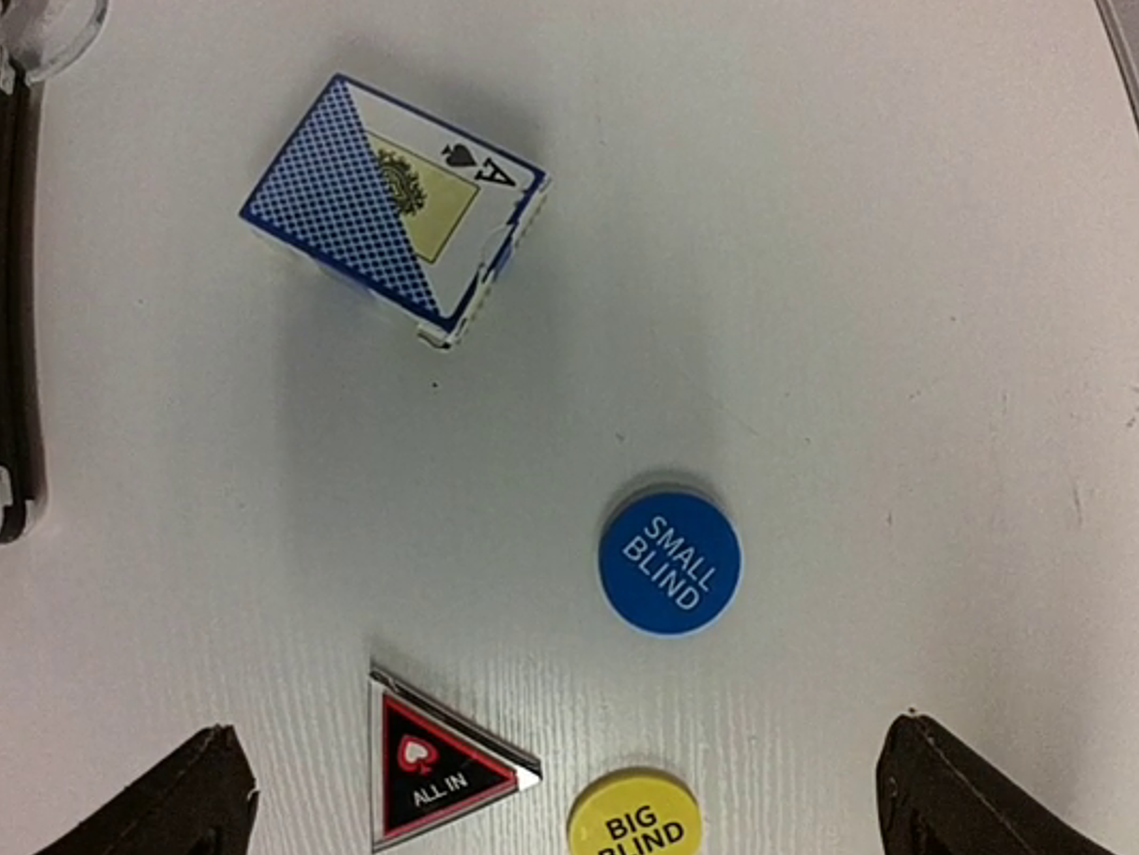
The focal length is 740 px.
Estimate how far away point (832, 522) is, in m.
0.260
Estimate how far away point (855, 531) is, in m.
0.260
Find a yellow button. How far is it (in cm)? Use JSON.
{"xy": [635, 830], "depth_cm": 23.7}
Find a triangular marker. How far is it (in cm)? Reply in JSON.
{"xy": [441, 768], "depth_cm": 23.3}
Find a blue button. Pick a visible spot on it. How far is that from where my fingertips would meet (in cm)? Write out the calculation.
Where the fingertips would meet: at (560, 780), depth: about 9.3 cm
Blue button: at (669, 548), depth: about 24.9 cm
Ahead = object depth - fingertip depth = 24.9 - 9.3 = 15.6 cm
Right of the fingertips: about 3.7 cm
Down from the fingertips: about -0.3 cm
Straight-line distance = sqrt(ahead^2 + right^2 + down^2) = sqrt(15.6^2 + 3.7^2 + (-0.3)^2) = 16.0 cm
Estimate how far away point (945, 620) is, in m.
0.259
